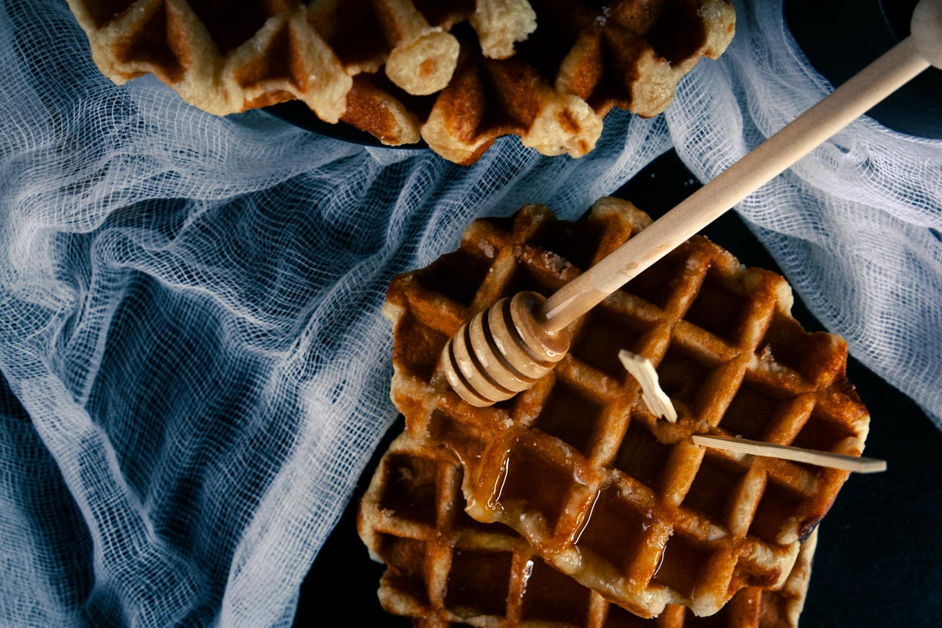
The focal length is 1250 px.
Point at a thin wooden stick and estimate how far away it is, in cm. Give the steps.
Location: (793, 453)
Edge pixels: (693, 438), (885, 468)
Span in pixels = √((885 − 693)² + (468 − 438)²) = 194 px
Actual span ≈ 4.1 cm
Depth = focal length × actual span ÷ span in pixels = 1250 × 4.1 ÷ 194 = 26.4 cm
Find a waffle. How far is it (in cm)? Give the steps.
Location: (603, 428)
Edge pixels: (392, 280), (825, 510)
Span in pixels = √((825 − 392)² + (510 − 280)²) = 490 px
Actual span ≈ 12.2 cm
Depth = focal length × actual span ÷ span in pixels = 1250 × 12.2 ÷ 490 = 31.1 cm
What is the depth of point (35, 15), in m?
0.32
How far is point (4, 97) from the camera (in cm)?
32.2
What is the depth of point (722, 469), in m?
0.32
